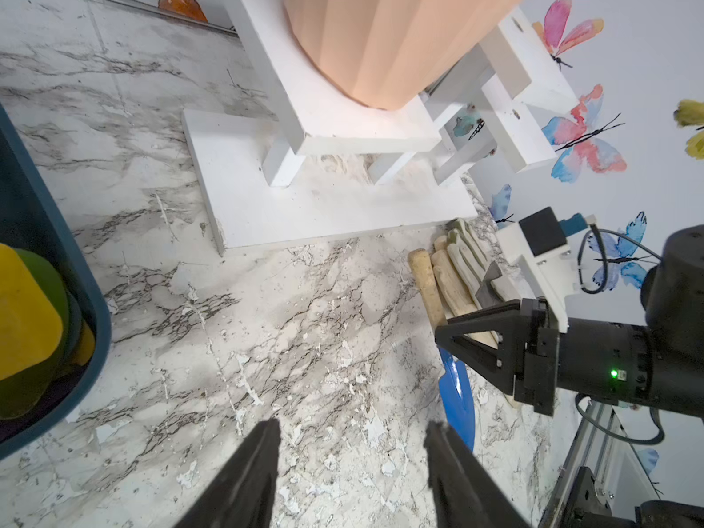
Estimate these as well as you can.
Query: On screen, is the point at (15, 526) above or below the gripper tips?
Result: below
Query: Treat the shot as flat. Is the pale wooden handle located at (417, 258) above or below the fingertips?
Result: above
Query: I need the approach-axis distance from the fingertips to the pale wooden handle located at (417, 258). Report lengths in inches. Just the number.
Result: 12.8
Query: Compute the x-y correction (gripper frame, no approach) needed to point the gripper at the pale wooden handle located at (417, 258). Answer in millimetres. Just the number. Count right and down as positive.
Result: 95, 97
